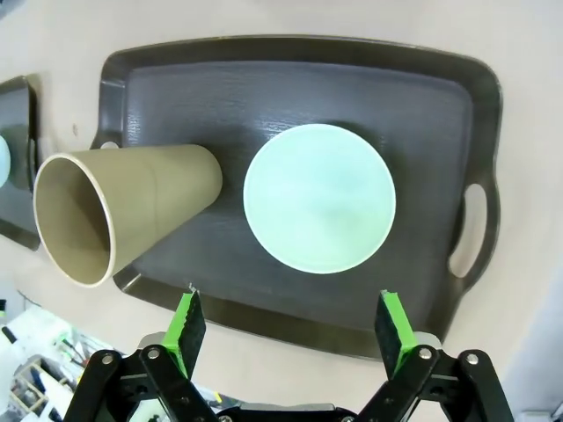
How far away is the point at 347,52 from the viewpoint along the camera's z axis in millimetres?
232

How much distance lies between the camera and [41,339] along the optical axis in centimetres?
63.0

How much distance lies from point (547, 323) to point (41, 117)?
28.50 inches

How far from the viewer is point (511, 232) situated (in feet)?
0.81

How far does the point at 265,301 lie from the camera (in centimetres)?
33.5

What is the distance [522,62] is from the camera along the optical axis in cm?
20.1

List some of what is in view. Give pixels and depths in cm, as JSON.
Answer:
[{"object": "taupe-brown cup", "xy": [114, 211], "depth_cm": 15.7}, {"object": "mint green bowl", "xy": [318, 198], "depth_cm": 27.7}]

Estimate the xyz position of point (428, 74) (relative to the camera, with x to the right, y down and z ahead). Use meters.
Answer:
(0.119, -0.120, 0.229)

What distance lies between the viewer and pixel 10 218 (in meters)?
0.46

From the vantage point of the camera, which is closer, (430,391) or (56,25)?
(430,391)

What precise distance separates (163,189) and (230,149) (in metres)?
0.10

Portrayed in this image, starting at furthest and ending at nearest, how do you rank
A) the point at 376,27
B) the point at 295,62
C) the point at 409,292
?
the point at 409,292 > the point at 295,62 > the point at 376,27

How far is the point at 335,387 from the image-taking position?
351mm

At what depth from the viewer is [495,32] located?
20.0 centimetres

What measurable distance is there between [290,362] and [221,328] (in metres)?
0.09

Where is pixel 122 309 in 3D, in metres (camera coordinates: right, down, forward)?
(-0.240, 0.135, 0.415)

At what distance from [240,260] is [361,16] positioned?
0.863 ft

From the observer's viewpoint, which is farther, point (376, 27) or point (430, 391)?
point (376, 27)
